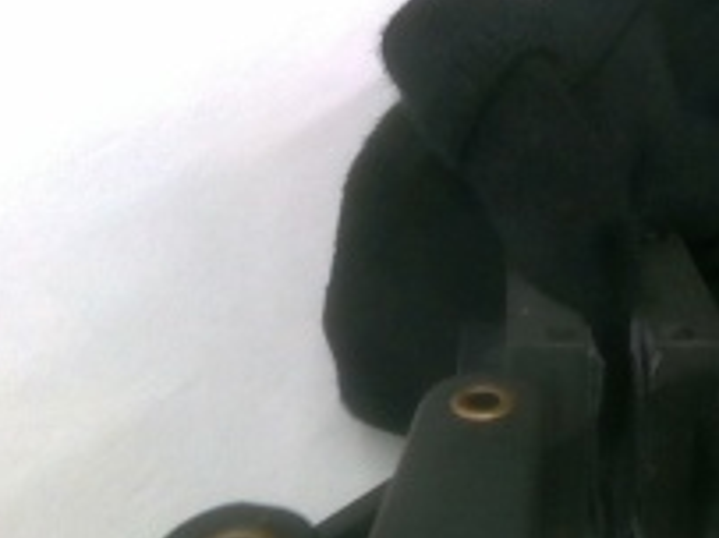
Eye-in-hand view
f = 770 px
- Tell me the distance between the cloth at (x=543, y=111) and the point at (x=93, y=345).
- Somewhere around 3.7 inches.
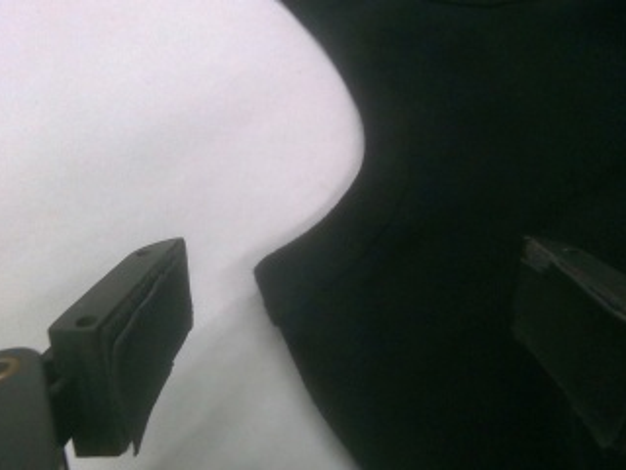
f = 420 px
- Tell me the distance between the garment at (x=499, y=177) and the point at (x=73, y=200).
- Somewhere around 6.3 inches.
